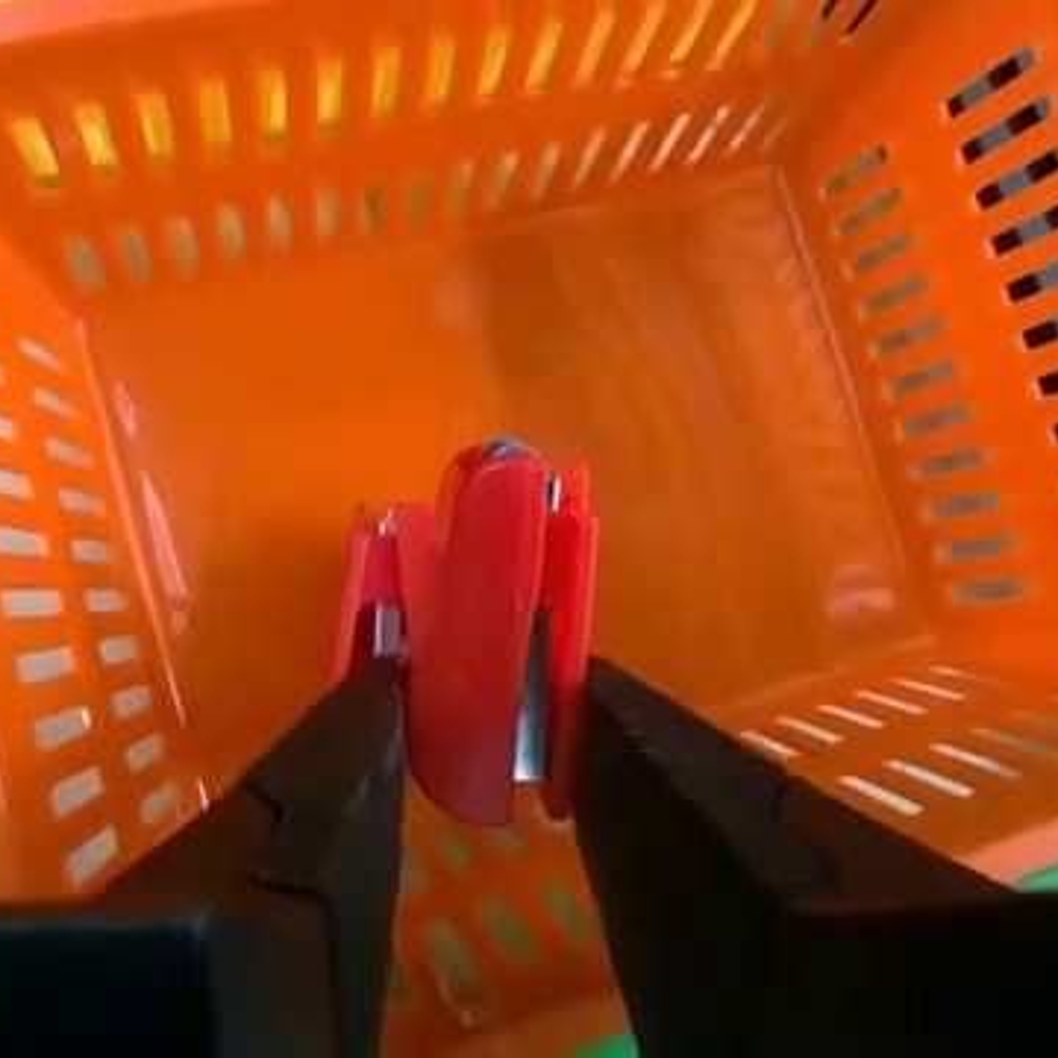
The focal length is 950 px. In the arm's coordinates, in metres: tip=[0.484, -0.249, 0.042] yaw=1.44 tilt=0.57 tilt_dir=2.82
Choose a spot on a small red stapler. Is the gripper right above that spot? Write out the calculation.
Small red stapler: at (477, 621)
Going straight down, the gripper lands at: (500, 691)
Error right in the image ≈ -0.006 m
Error up in the image ≈ 0.006 m
Image right, in the arm's axes = (cos(yaw), sin(yaw)) = (cos(1.44), sin(1.44)) = (0.130, 0.991)
Image up, in the arm's axes = (-sin(yaw), cos(yaw)) = (-0.991, 0.130)
Move = error right * image right + error up * image up = -0.006 * (0.130, 0.991) + 0.006 * (-0.991, 0.130) = (-0.007, -0.005) m
Goal = tip + move = (0.484, -0.249) + (-0.007, -0.005) = (0.477, -0.254) m
Distance to move = sqrt((-0.007)^2 + (-0.005)^2) = 0.009 m
Lined up (within 0.02 m)? 0.009 < 0.02, so yes
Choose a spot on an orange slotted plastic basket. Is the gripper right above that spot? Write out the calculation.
Orange slotted plastic basket: at (39, 354)
Going straight down, the gripper lands at: (500, 691)
Error right in the image ≈ -0.058 m
Error up in the image ≈ 0.044 m
Image right, in the arm's axes = (cos(yaw), sin(yaw)) = (cos(1.44), sin(1.44)) = (0.130, 0.991)
Image up, in the arm's axes = (-sin(yaw), cos(yaw)) = (-0.991, 0.130)
Move = error right * image right + error up * image up = -0.058 * (0.130, 0.991) + 0.044 * (-0.991, 0.130) = (-0.051, -0.052) m
Goal = tip + move = (0.484, -0.249) + (-0.051, -0.052) = (0.433, -0.301) m
Distance to move = sqrt((-0.051)^2 + (-0.052)^2) = 0.073 m
Lined up (within 0.02 m)? 0.073 >= 0.02, so no
